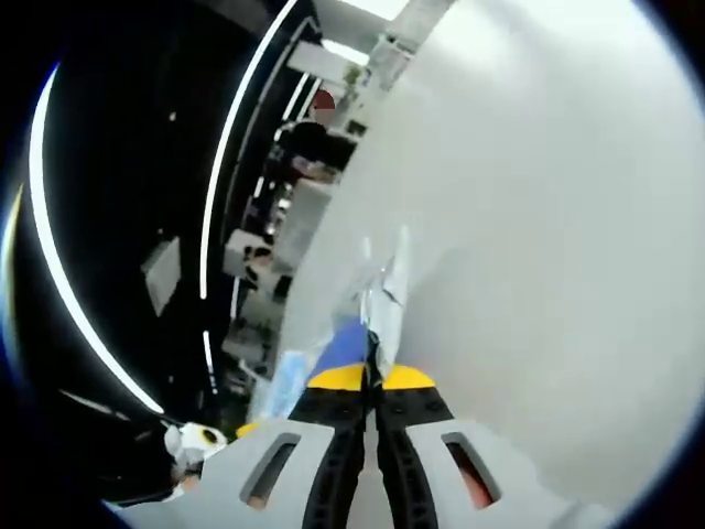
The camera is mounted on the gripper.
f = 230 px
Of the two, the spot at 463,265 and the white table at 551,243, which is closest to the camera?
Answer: The white table at 551,243.
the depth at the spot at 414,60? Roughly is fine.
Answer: ~20 inches.
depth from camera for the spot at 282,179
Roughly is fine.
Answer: ~120 inches.
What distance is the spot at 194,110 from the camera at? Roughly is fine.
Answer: ~84 inches.
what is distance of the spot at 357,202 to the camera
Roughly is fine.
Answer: ~19 inches.
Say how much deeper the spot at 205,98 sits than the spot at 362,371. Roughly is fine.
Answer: ~83 inches.
